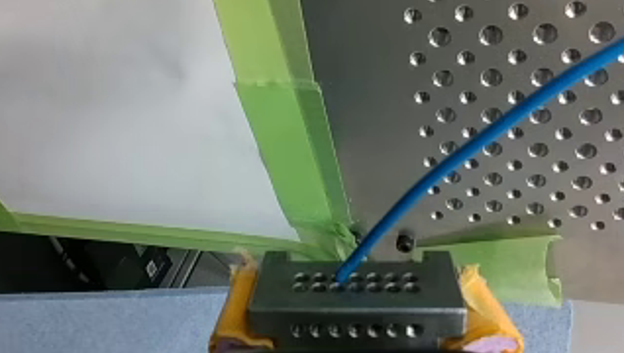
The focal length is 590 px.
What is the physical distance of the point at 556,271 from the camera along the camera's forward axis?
0.324 meters

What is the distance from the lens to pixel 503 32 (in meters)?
0.230

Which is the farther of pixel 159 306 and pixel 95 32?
pixel 159 306

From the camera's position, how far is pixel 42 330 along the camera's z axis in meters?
0.443

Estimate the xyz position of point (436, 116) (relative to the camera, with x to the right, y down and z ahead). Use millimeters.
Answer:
(57, -28, 270)

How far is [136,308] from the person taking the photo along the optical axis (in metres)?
0.413

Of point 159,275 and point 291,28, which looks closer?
point 291,28

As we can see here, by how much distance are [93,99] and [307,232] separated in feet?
0.476

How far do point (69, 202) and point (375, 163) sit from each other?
0.787 feet

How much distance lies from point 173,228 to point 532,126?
0.255 meters

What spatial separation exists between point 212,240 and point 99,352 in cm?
13.1

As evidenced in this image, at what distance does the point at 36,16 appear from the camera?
12.28 inches

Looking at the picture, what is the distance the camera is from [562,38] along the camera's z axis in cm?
22.5

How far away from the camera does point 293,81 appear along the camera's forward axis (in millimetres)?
280

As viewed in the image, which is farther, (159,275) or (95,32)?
(159,275)

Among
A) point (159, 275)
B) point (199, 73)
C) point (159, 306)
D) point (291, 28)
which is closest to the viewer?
point (291, 28)

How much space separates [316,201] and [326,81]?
8.9 cm

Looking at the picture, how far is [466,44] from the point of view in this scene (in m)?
0.239

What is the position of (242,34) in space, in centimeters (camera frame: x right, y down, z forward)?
(-3.1, -6.3, 26.9)

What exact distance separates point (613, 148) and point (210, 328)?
28.5 centimetres

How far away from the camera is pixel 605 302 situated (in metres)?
0.332

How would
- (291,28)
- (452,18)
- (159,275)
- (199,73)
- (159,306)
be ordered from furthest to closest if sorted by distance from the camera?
(159,275) → (159,306) → (199,73) → (291,28) → (452,18)

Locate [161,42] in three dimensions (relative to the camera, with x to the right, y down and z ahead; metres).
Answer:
(-0.071, -0.064, 0.290)
